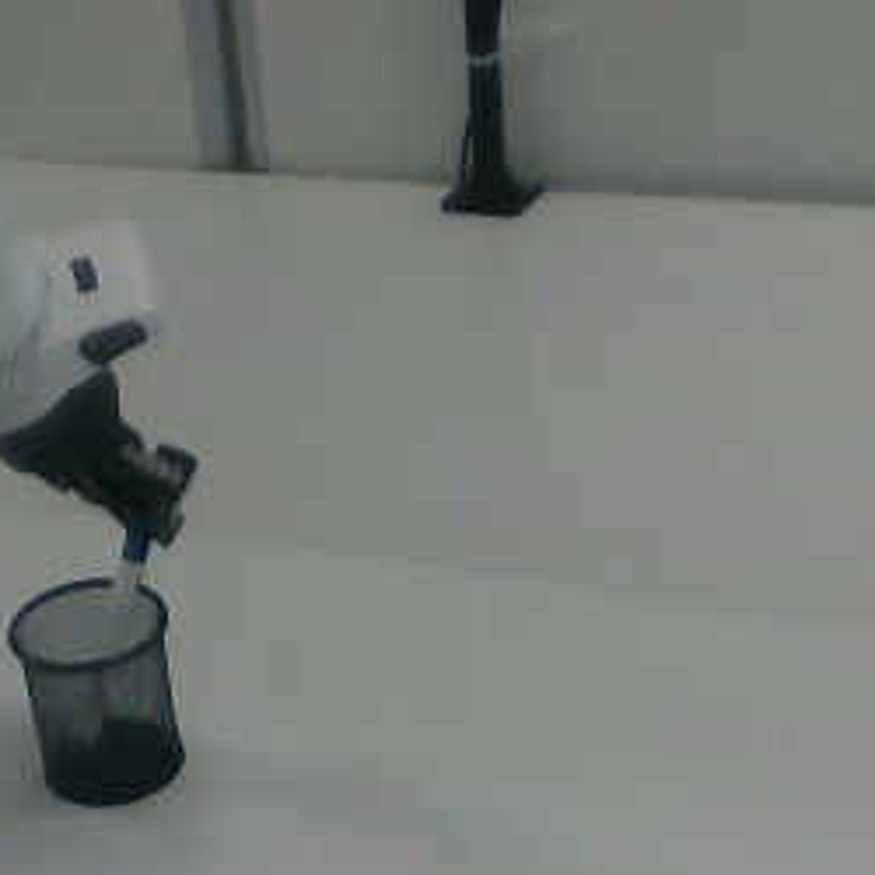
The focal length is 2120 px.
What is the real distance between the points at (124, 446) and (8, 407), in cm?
9.5
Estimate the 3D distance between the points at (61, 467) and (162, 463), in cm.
5.5
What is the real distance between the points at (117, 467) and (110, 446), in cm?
1.5
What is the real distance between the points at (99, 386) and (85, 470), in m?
0.058
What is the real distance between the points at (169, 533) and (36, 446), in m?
0.144
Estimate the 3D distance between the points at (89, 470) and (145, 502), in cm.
5.3
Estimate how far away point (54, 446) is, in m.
1.057
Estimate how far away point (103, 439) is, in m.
1.073
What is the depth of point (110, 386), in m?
1.072
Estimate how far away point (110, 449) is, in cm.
108.1
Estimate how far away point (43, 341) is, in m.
0.994
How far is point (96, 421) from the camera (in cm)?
106.4
